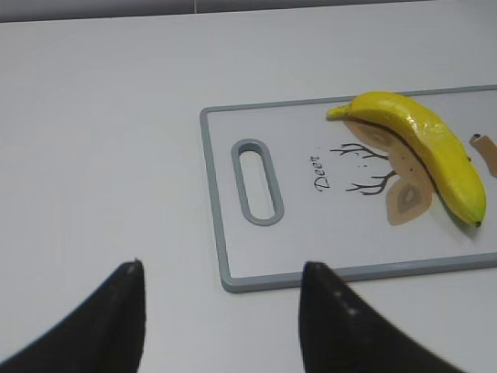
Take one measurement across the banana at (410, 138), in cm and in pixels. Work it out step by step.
Actual size ≈ 16.0 cm
Endpoints: (356, 97), (485, 194)
Apparent size = √((485 - 356)² + (194 - 97)²) = 161 px
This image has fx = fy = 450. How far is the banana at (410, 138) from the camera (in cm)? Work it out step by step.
Distance = focal length · actual size / apparent size = 450 · 16.0 / 161 = 44.7 cm
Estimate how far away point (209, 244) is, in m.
0.402
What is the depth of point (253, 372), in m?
0.332
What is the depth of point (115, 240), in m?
0.408
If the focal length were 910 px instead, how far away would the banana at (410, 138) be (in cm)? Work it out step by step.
Distance = focal length · actual size / apparent size = 910 · 16.0 / 161 = 90.4 cm
